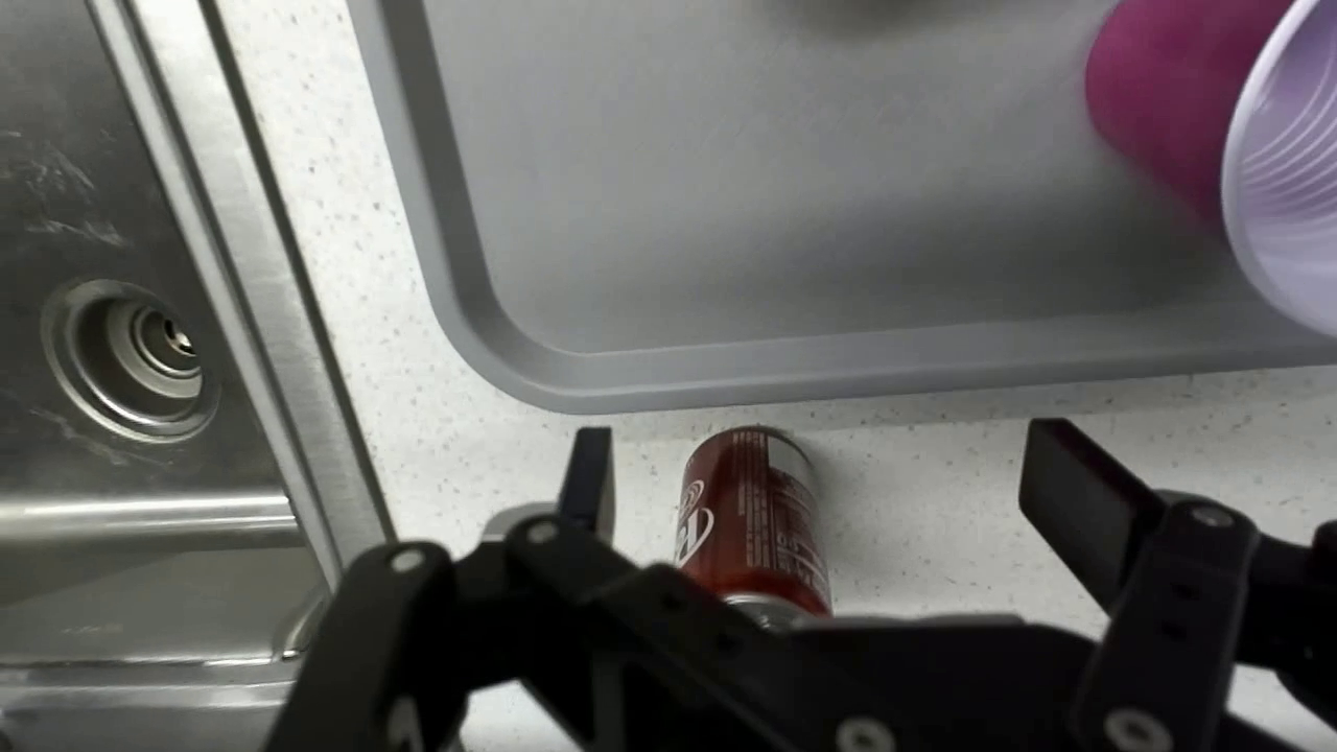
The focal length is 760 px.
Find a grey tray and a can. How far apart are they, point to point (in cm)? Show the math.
Grey tray: at (764, 200), depth ≈ 28.0 cm
Can: at (745, 541), depth ≈ 25.4 cm
Offset across the image ≈ 12.0 cm
Depth offset = 28.0 - 25.4 = 2.6 cm
Distance = √(offset across the image² + depth offset²) = √(12.0² + 2.6²) = 12.3 cm
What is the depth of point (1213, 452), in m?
0.313
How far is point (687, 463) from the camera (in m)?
0.327
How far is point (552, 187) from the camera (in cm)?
28.5
